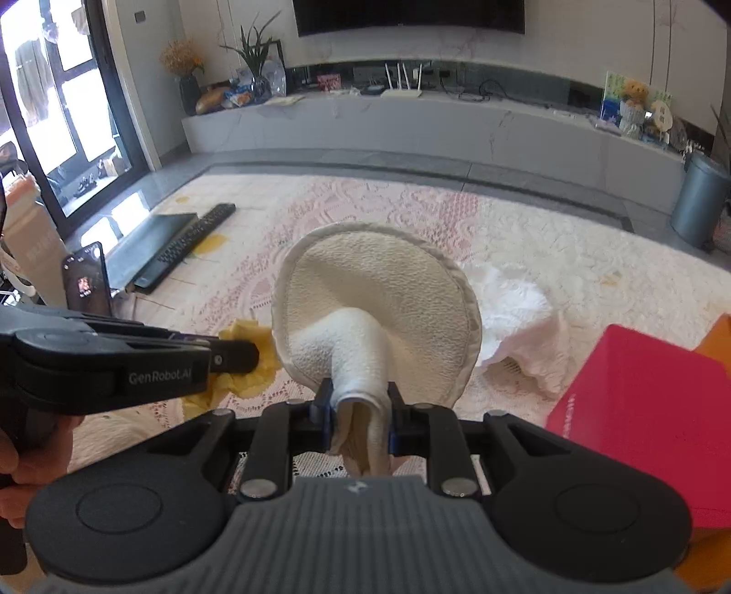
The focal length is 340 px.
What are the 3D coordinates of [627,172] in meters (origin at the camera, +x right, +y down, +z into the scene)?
(1.230, -0.626, 1.138)

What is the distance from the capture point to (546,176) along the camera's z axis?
137.1 centimetres

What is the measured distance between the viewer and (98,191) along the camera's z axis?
1.828 m

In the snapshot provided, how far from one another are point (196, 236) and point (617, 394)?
54.6 cm

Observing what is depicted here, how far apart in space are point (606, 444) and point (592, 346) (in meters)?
0.208

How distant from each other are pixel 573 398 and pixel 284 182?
0.575 m

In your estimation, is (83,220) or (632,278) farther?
(83,220)

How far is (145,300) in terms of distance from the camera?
0.412 m

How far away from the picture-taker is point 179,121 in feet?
6.780

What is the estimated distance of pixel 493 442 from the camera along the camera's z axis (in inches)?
2.99

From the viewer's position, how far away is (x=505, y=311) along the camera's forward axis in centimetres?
27.4

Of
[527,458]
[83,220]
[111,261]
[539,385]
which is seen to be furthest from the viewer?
[83,220]

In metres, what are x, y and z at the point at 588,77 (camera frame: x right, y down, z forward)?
(1.095, -1.109, 1.095)

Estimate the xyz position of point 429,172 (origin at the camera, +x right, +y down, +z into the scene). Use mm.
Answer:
(309, -617, 1461)

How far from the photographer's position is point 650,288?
330mm

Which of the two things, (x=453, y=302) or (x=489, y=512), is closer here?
(x=489, y=512)

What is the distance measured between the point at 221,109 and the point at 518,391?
7.685 feet

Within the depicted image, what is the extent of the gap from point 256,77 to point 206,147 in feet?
2.204

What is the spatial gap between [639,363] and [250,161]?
6.806 feet

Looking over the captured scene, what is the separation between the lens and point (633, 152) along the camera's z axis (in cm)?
106.0

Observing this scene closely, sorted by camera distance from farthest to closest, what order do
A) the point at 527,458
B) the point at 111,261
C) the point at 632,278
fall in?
the point at 111,261
the point at 632,278
the point at 527,458

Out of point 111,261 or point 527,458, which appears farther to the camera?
point 111,261

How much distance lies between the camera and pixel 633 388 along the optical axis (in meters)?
0.138
